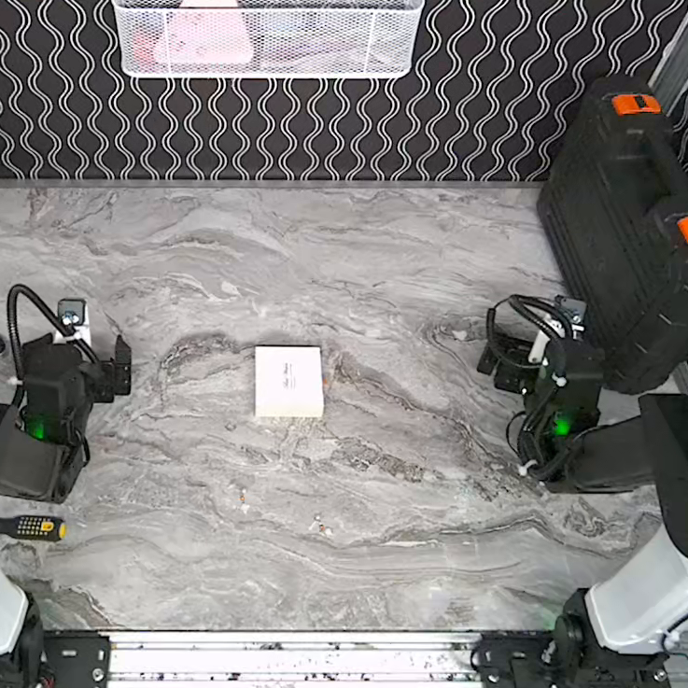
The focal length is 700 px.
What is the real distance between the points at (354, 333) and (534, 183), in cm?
49.0
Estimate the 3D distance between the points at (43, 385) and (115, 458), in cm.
23.5
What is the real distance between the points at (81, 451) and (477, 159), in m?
0.845
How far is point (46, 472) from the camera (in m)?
0.684
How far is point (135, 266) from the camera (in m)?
1.116
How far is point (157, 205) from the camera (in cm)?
120.5
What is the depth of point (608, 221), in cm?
93.8
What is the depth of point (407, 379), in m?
0.994
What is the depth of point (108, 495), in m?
0.887
